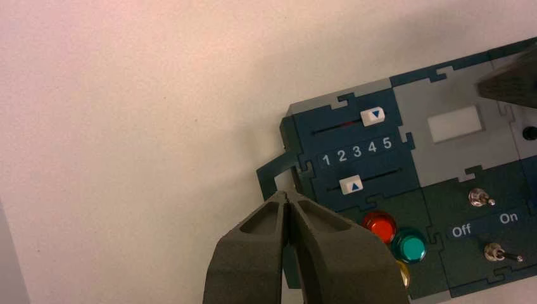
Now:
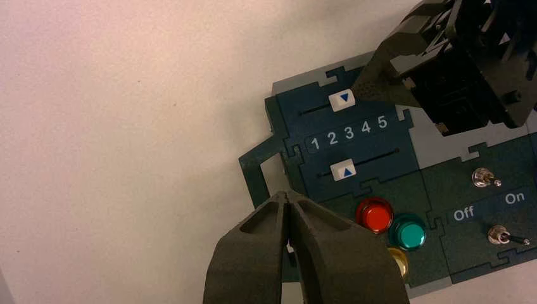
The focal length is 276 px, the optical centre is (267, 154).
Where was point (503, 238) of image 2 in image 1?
[498, 255]
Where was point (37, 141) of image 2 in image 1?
[66, 148]
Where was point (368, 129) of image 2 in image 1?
[374, 149]
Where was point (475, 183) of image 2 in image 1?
[471, 202]
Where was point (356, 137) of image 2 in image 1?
[363, 155]
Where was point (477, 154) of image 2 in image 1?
[473, 175]
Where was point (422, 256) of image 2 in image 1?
[422, 269]
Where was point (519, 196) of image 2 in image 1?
[513, 216]
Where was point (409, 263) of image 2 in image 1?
[410, 276]
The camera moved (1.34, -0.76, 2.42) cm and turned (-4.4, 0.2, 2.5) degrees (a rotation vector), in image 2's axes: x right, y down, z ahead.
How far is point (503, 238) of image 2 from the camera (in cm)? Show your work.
Same point in image 1: (498, 255)
Lens distortion: small
With the camera's turn undone = (498, 255) rotated by (4.4, -0.2, -2.5) degrees = (495, 222)
Shift in y = 222 - 238 = -16 px
Pixels from centre = 222 - 154 = 68 px
Depth = (focal length · move down - pixels from centre · move ahead) / shift = (276 · (-0.76) - 68 · 2.42) / (-16) = (-209.76 - 164.56) / (-16) = -374.32 / (-16) = 23.4 cm
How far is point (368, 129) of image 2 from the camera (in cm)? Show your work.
Same point in image 1: (374, 149)
Lens distortion: small
With the camera's turn undone = (374, 149) rotated by (4.4, -0.2, -2.5) degrees = (373, 123)
Shift in y = 123 - 129 = -6 px, too small to triangulate
Estimated depth ≈ 23.3 cm
